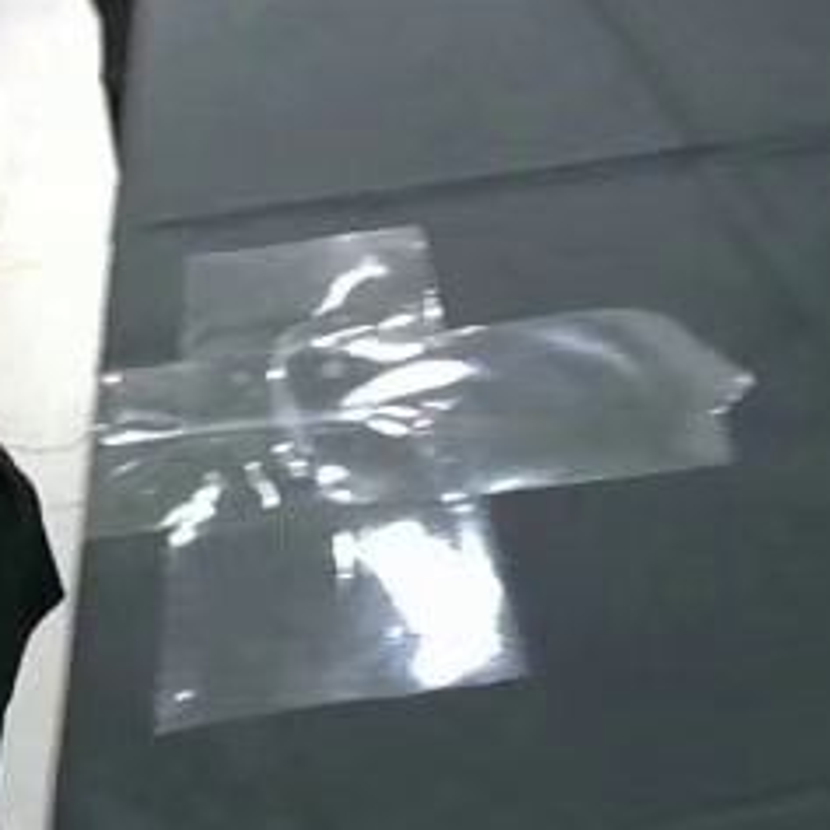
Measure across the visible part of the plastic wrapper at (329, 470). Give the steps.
Physical size ~ 12.6 cm
Opposite edges: (92, 506), (723, 413)
Apparent size = sqrt((723 - 92)**2 + (506 - 413)**2) = 638 px
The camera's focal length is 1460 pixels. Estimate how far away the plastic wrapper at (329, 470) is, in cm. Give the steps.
Depth = focal length * physical size / apparent size = 1460 * 12.6 / 638 = 28.8 cm
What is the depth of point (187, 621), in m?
0.252
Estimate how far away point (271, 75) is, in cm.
46.6
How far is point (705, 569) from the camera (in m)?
0.254
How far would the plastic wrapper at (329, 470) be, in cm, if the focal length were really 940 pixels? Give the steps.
Depth = focal length * physical size / apparent size = 940 * 12.6 / 638 = 18.6 cm
